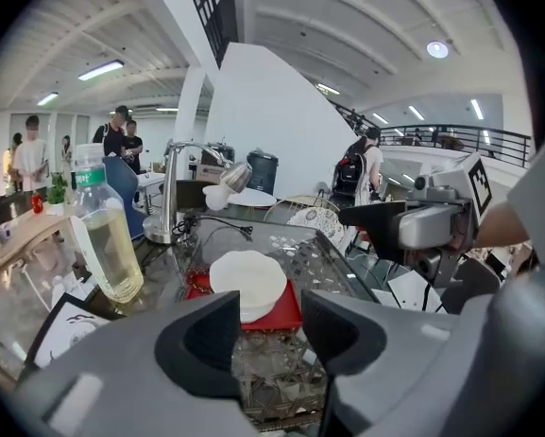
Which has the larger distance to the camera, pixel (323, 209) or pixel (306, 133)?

pixel (306, 133)

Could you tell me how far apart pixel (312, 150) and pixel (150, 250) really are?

3.50 m

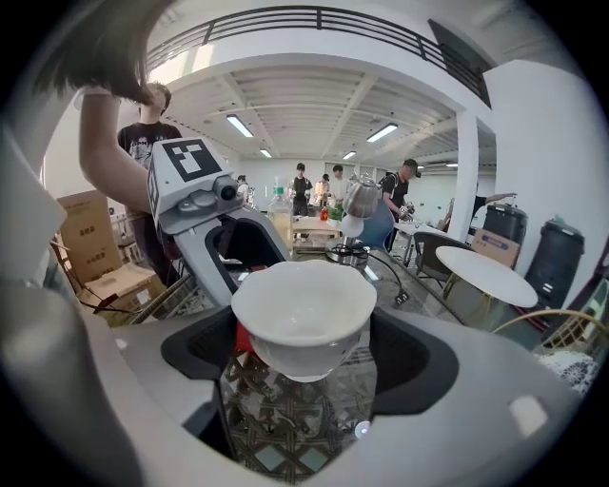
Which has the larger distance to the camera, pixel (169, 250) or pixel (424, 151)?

pixel (424, 151)

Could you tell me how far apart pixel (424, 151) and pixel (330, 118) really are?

3.39 m

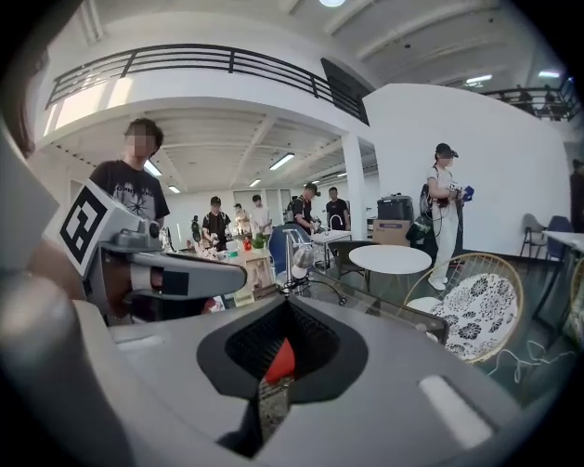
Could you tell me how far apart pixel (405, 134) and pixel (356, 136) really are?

1.02 m

